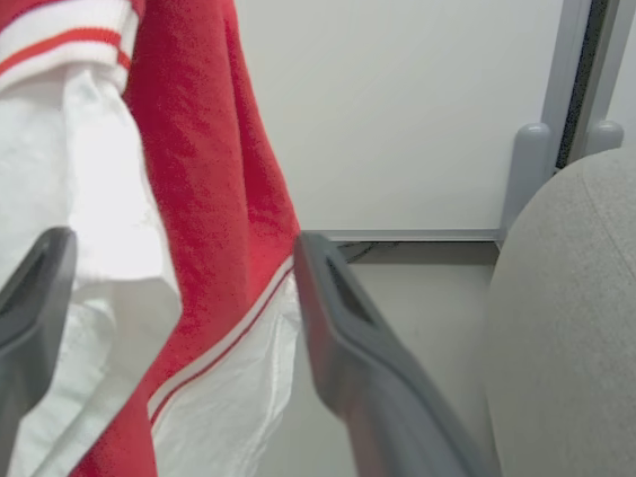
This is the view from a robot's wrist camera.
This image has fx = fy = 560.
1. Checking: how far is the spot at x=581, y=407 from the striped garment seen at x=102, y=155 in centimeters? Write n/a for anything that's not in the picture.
33.9 centimetres
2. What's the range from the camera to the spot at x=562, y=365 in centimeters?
38.8 centimetres
